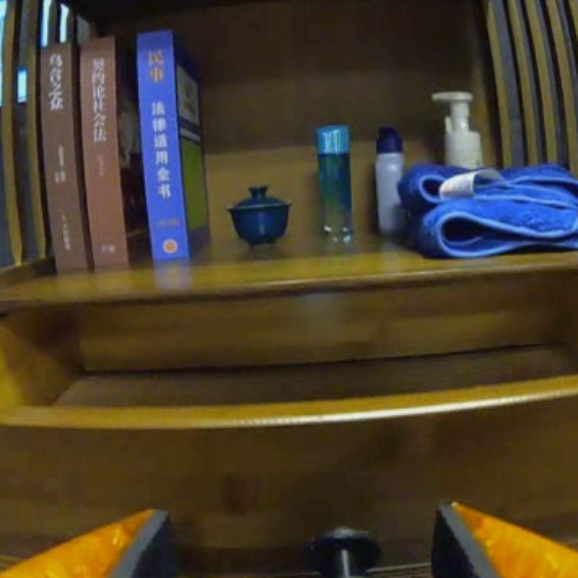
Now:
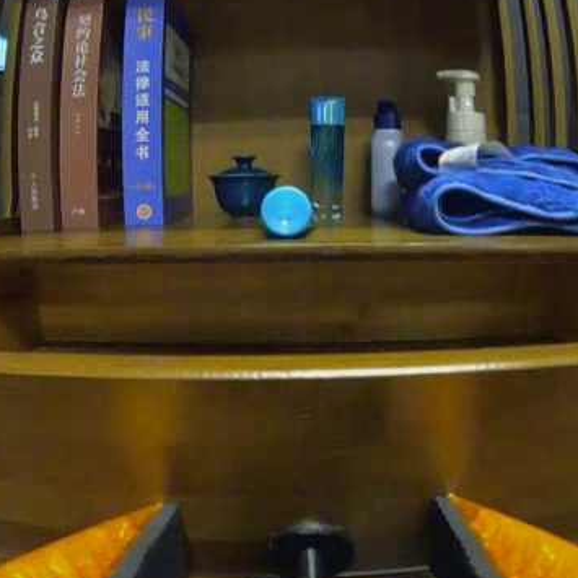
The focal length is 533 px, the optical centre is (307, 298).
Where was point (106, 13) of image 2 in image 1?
[118, 58]
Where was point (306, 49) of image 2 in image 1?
[307, 76]
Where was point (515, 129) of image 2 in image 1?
[508, 139]
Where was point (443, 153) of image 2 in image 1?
[443, 183]
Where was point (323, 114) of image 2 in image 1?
[328, 143]
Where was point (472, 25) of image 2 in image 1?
[463, 41]
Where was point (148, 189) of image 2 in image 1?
[172, 225]
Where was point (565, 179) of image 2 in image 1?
[555, 199]
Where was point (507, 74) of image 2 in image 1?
[497, 87]
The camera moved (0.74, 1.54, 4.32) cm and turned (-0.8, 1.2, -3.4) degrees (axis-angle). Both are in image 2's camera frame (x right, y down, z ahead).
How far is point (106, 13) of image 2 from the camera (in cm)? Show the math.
Same point in image 1: (118, 58)
Lens distortion: too large to triangulate
Depth by eye: about 41.8 cm
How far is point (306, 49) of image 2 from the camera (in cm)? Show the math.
Same point in image 1: (307, 76)
Lens distortion: too large to triangulate
Depth by eye: about 57.9 cm
